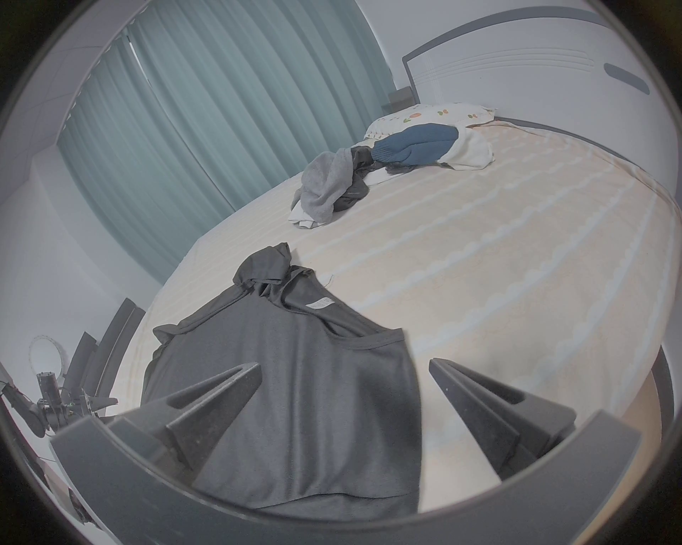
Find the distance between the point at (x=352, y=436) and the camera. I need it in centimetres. 12.2 centimetres.
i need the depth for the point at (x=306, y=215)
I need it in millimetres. 406 millimetres.
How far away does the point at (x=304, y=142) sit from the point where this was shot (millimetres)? 1238 millimetres.
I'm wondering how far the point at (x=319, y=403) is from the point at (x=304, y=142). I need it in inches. 62.8 inches.
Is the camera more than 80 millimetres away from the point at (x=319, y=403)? Yes.
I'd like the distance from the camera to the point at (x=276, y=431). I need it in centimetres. 14.6 centimetres.
